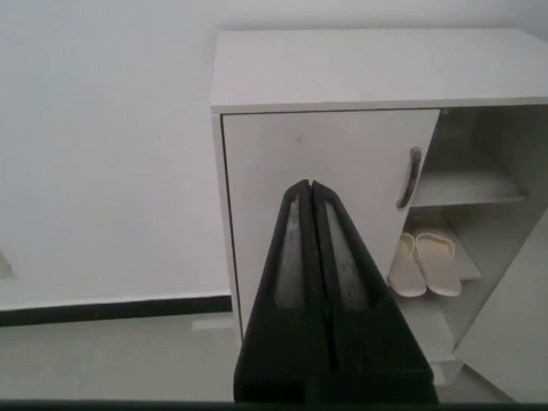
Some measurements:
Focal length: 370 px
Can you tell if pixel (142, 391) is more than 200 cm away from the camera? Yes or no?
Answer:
no
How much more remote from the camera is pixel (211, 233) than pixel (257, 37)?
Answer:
30.7 cm
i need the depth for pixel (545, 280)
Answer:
59.0 cm
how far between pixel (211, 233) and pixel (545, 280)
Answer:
63.5 cm
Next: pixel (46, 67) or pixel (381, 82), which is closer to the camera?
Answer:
pixel (381, 82)
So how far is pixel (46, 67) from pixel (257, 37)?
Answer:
33.7 cm
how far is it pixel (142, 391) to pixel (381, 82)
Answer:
86.2 cm
